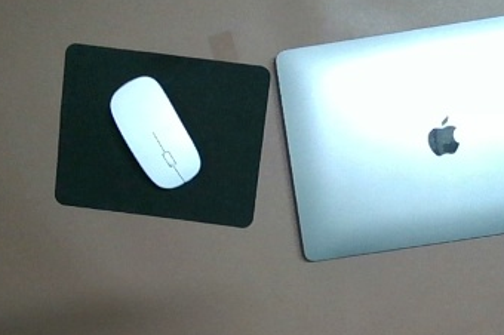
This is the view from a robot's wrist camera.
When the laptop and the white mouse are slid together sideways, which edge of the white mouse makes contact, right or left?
Right.
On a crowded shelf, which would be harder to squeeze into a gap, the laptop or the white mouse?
The laptop.
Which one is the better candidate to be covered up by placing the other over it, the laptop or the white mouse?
The white mouse.
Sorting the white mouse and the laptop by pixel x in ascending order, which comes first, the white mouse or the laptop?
The white mouse.
